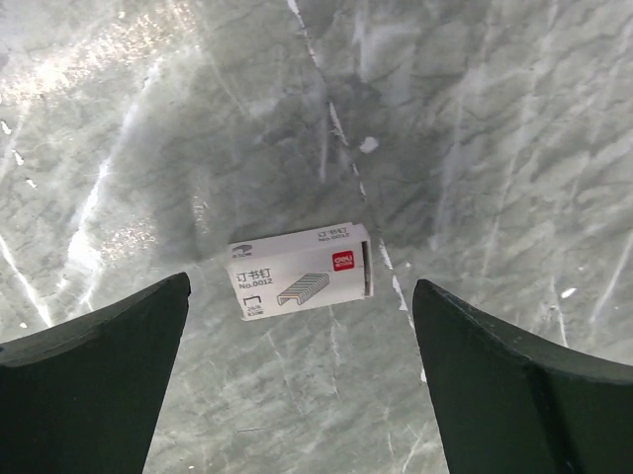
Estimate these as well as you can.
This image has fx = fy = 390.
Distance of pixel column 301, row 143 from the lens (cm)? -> Approximately 14.7 cm.
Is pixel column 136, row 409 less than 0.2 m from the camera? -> Yep
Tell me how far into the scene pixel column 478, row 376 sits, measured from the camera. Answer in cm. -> It's roughly 8.8 cm from the lens.
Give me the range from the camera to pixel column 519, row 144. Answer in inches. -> It's roughly 6.3 in from the lens.
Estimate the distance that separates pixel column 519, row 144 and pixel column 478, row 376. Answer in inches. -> The distance is about 4.4 in.
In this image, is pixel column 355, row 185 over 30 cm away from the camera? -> Nope
